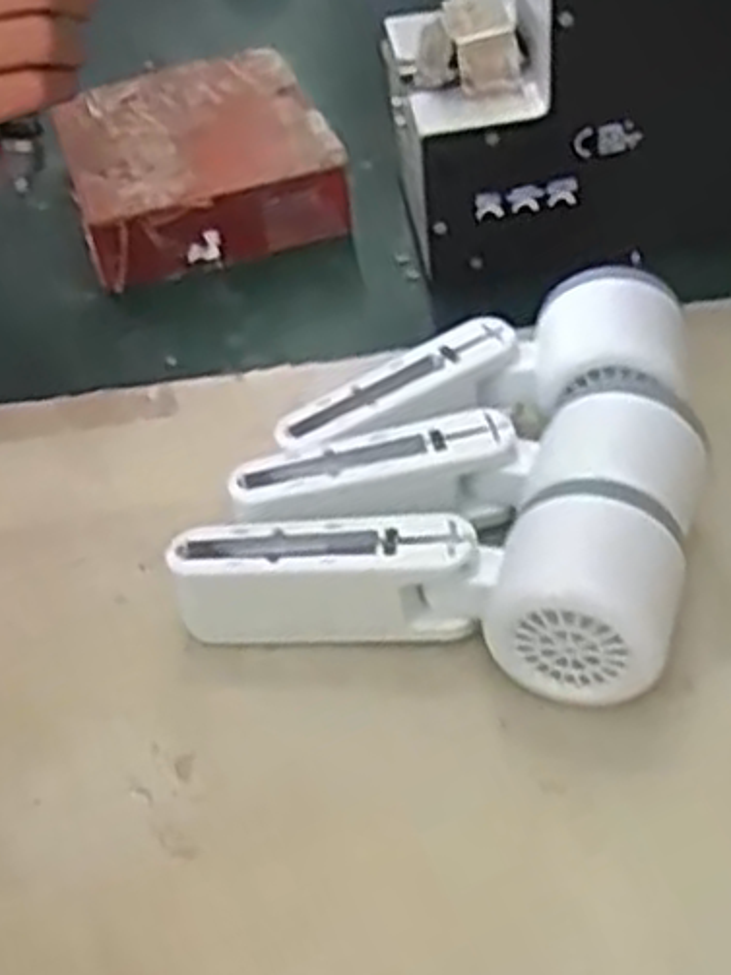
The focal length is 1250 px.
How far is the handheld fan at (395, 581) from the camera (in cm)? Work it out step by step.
Edges: (176, 596), (683, 596)
Actual size ≈ 17.1 cm
Size in pixels = 683 − 176 = 507 px
Distance from the camera = focal length × actual size ÷ size in pixels = 1250 × 17.1 ÷ 507 = 42.2 cm
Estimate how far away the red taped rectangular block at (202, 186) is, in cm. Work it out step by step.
Edges: (74, 197), (336, 132)
Actual size ≈ 14.1 cm
Size in pixels = √((336 − 74)² + (197 − 132)²) = 270 px
Distance from the camera = focal length × actual size ÷ size in pixels = 1250 × 14.1 ÷ 270 = 65.3 cm
